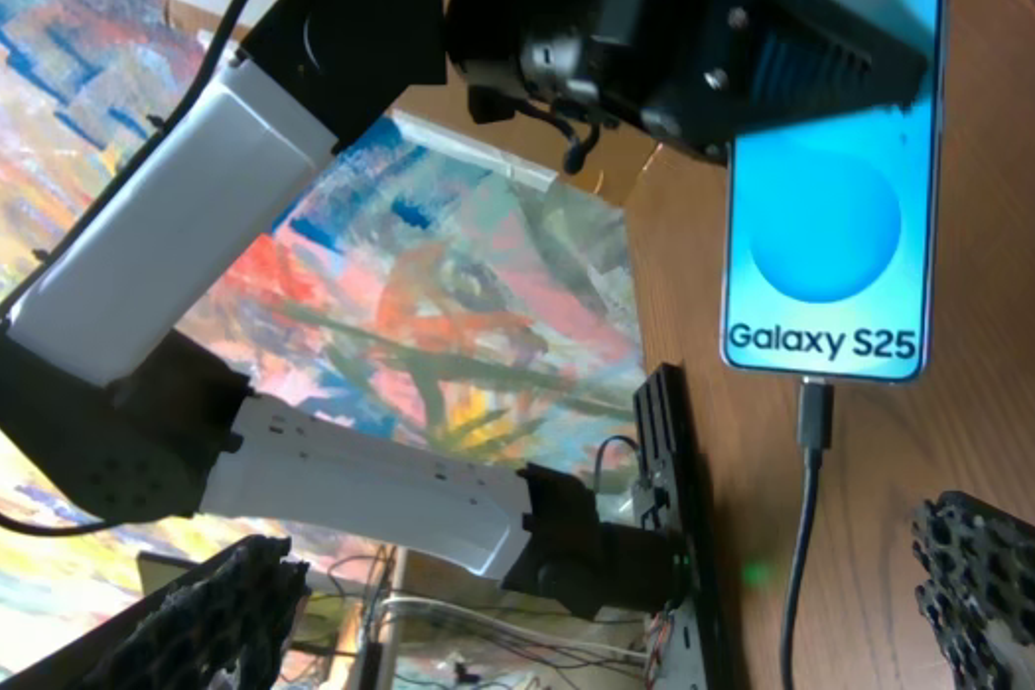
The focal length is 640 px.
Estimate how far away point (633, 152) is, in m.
0.866
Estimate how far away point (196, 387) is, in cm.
34.4
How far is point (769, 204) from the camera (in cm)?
22.1
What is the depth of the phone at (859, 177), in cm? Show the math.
Physical size ~ 6.6 cm
Endpoints: (730, 170), (936, 182)
Size in pixels = sqrt((936 - 730)**2 + (182 - 170)**2) = 206 px
Depth = focal length * physical size / size in pixels = 640 * 6.6 / 206 = 20.5 cm
